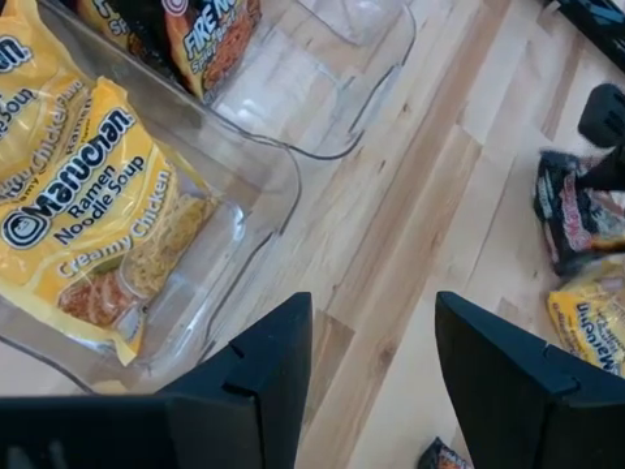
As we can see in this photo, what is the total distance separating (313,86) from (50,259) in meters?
0.276

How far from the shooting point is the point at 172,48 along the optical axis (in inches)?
11.70

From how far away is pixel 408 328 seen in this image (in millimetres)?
385

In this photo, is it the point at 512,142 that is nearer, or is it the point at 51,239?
the point at 51,239

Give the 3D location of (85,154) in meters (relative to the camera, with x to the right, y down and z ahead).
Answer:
(-0.126, -0.045, 0.241)

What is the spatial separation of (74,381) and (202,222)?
135 millimetres

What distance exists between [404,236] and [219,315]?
19.0 centimetres

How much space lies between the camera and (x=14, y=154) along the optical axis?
248mm

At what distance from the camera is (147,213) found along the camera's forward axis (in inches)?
10.74

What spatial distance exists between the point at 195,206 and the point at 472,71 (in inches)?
15.30

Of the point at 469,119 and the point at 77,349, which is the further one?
the point at 469,119

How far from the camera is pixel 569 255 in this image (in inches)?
17.88

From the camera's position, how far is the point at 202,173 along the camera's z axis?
0.352 metres

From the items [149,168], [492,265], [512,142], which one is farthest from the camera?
[512,142]

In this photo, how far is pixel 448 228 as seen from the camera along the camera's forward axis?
0.432 meters

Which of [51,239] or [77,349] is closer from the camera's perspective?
[51,239]

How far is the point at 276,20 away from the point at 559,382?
0.430 metres

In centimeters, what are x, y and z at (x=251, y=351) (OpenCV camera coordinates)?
(-1.0, 2.0, 7.3)

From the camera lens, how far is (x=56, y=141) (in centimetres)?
25.8

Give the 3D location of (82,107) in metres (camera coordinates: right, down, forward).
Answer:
(-0.140, -0.078, 0.264)

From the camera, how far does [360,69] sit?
1.443 feet

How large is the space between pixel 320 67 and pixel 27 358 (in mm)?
344

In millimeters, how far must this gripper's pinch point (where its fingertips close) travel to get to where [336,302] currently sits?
261

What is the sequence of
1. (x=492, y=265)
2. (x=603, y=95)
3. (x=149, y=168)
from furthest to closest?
(x=492, y=265) > (x=603, y=95) > (x=149, y=168)

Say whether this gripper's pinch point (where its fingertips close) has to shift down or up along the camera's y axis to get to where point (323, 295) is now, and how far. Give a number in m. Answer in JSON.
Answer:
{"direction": "down", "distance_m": 0.032}

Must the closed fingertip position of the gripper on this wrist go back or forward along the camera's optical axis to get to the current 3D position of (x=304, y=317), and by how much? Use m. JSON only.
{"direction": "back", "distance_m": 0.019}

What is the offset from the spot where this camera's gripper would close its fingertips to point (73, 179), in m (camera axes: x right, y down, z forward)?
(-0.147, -0.050, 0.129)
